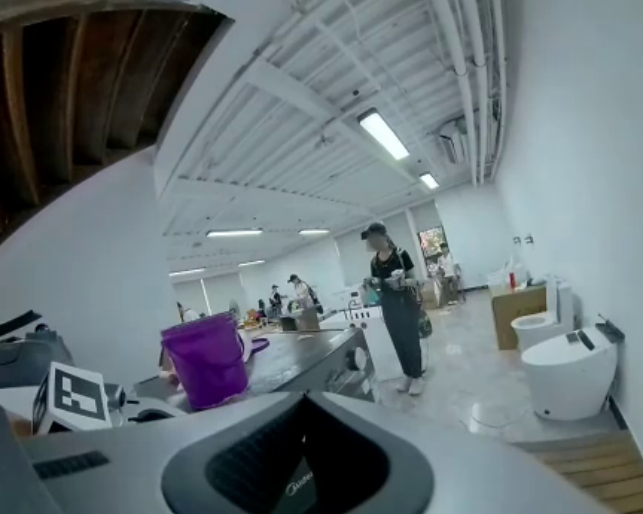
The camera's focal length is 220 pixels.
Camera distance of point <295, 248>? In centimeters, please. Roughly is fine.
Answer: 501
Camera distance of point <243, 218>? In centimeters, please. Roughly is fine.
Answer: 400
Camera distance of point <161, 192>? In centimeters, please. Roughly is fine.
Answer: 209
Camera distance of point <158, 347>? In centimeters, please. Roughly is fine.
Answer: 133
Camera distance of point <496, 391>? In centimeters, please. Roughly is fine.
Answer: 148
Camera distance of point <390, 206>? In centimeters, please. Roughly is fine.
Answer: 473
